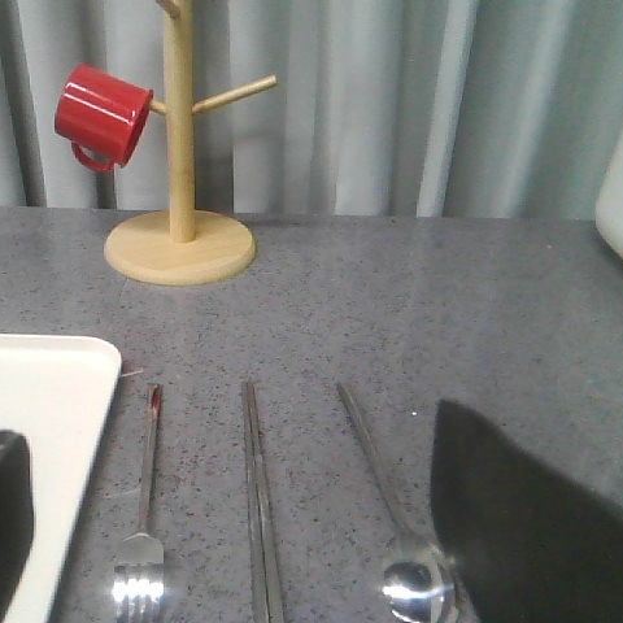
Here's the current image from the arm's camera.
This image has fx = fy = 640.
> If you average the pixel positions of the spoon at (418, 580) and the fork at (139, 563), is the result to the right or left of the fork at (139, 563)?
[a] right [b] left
[a]
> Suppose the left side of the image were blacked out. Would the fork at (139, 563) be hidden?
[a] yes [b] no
[a]
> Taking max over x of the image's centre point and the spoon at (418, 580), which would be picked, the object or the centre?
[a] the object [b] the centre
[a]
